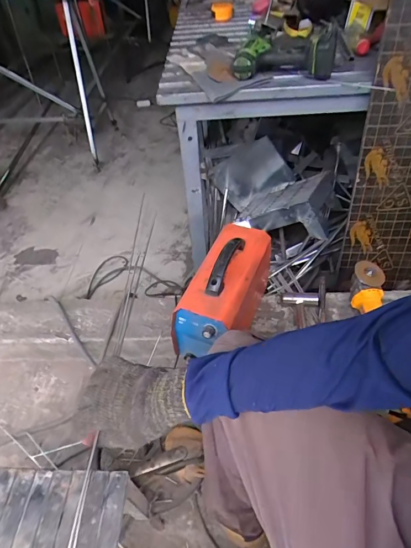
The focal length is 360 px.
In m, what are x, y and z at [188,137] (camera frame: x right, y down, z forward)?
(-0.045, -0.365, 0.955)

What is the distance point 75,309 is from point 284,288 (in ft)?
2.102

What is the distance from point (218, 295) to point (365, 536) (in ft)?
1.635

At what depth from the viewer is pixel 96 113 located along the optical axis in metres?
2.492

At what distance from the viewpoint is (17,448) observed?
88.5 centimetres

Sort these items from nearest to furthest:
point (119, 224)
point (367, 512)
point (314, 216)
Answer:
point (367, 512) → point (314, 216) → point (119, 224)

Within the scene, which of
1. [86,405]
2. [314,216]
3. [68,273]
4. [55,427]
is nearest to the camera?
[86,405]

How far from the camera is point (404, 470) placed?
0.397 metres

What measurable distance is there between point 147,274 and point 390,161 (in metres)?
1.071

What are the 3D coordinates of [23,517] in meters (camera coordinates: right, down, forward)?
(-0.227, 0.304, 0.446)

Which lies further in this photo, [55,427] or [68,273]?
[68,273]

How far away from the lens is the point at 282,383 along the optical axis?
1.245ft

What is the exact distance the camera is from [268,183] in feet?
5.552

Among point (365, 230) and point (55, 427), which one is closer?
point (55, 427)

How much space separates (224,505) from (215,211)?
1.217 metres

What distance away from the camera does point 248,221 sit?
4.971 feet

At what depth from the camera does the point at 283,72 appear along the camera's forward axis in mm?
861

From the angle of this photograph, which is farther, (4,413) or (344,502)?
(4,413)

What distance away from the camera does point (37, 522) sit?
44.4cm

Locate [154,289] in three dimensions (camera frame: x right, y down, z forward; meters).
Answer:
(-0.229, 0.068, 1.604)

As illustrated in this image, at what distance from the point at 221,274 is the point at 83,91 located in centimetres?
193.9

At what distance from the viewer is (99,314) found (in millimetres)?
1038

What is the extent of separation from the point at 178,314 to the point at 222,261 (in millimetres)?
154
